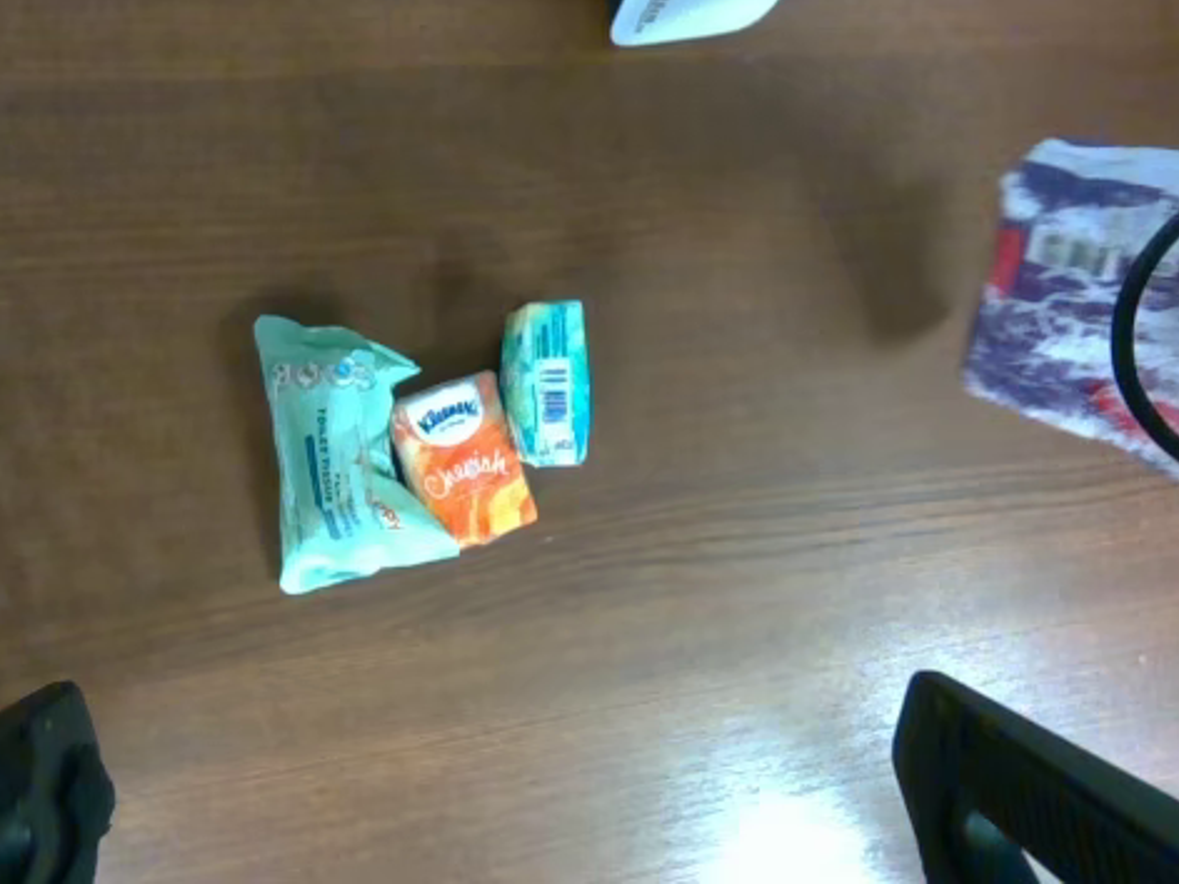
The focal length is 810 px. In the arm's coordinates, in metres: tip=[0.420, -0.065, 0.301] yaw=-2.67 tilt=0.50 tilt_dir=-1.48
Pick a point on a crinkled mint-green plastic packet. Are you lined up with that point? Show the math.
Crinkled mint-green plastic packet: at (358, 525)
Spot straight below the gripper: (378, 514)
Offset right in the picture ≈ -0.008 m
Offset up in the picture ≈ -0.005 m
Picture right, in the arm's axes = (cos(yaw), sin(yaw)) = (cos(-2.67), sin(-2.67)) = (-0.891, -0.454)
Picture up, in the arm's axes = (-sin(yaw), cos(yaw)) = (0.454, -0.891)
Move = offset right * picture right + offset up * picture up = -0.008 * (-0.891, -0.454) + (-0.005) * (0.454, -0.891) = (0.005, 0.008) m
Goal = tip + move = (0.420, -0.065) + (0.005, 0.008) = (0.425, -0.057) m
Distance to move = sqrt(0.005^2 + 0.008^2) = 0.009 m
Lined up (within 0.02 m)? 0.009 < 0.02, so yes
